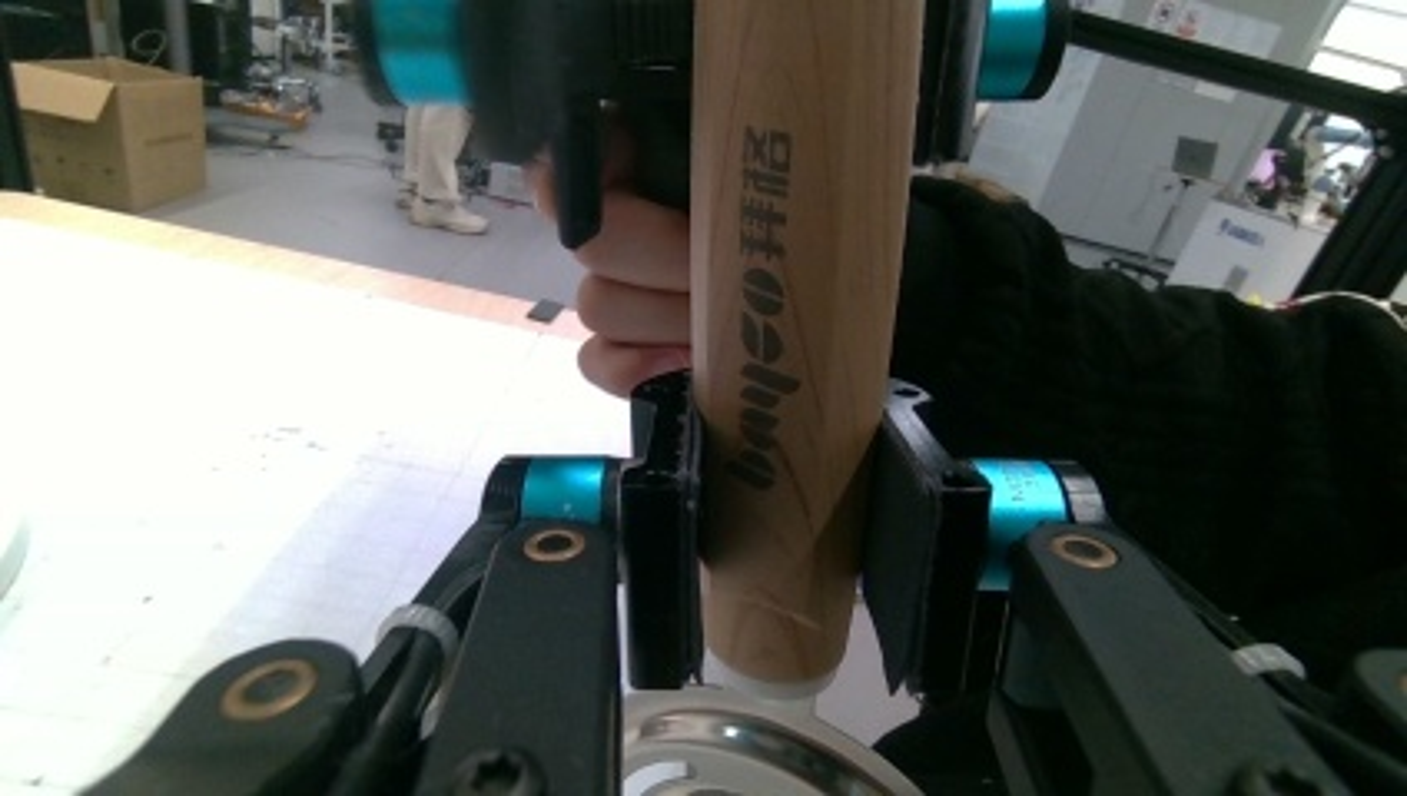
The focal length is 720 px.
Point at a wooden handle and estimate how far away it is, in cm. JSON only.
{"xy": [804, 61], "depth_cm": 7.5}
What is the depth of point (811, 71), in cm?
7.5
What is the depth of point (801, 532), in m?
0.090
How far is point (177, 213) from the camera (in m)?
2.236
